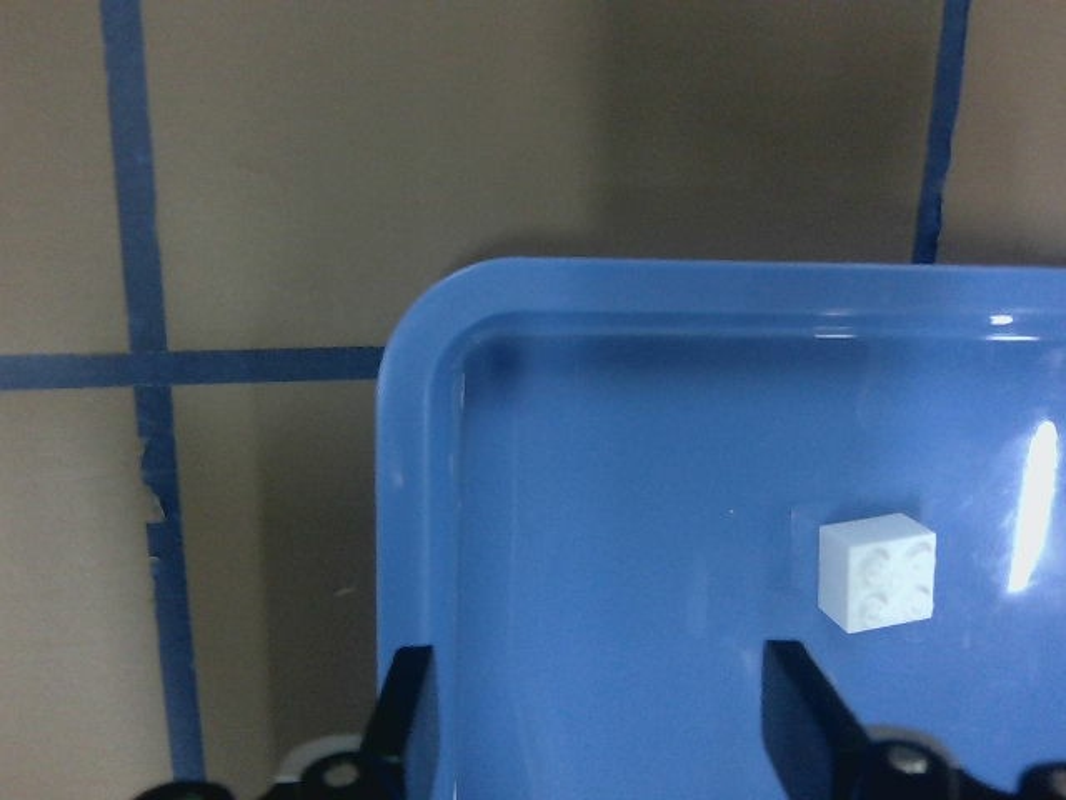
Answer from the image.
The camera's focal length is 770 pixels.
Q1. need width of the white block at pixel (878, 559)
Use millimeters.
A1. The real width of the white block at pixel (878, 559) is roughly 37 mm.

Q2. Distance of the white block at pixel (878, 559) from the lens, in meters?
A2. The white block at pixel (878, 559) is at a depth of 0.254 m.

